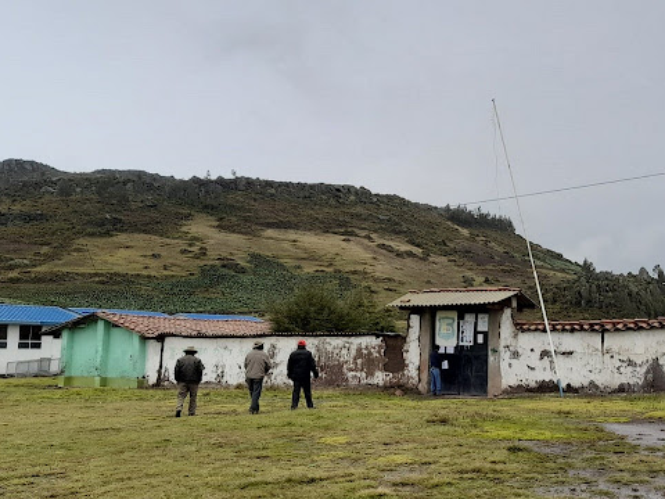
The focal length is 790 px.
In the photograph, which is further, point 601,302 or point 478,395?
point 601,302

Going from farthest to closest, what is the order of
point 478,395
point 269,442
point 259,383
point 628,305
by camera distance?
1. point 628,305
2. point 478,395
3. point 259,383
4. point 269,442

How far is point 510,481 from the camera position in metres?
8.86

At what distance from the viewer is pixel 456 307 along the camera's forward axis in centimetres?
2475

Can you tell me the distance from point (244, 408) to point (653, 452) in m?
12.5

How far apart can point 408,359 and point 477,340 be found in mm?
2405

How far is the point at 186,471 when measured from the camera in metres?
10.6

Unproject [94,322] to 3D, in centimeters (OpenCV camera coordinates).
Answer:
(-1025, 315, 3483)

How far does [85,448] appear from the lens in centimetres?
1396

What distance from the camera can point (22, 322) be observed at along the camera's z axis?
43307 millimetres

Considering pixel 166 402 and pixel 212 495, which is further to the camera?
pixel 166 402

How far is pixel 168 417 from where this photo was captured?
19.0 meters

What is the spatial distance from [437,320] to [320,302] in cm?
1266

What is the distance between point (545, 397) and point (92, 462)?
14291 mm

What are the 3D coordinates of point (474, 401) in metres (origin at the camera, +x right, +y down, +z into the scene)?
(3.91, 4.18, 21.63)

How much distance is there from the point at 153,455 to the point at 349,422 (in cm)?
482

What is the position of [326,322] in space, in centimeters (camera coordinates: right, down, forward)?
(-28, 335, 3651)

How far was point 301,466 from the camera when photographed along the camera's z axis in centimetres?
1059

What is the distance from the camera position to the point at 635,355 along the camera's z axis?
22065mm

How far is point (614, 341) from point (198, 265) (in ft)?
186

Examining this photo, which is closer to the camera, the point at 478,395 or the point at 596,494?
the point at 596,494

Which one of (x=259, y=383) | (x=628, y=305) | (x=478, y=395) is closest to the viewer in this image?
(x=259, y=383)

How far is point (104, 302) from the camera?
61.9m
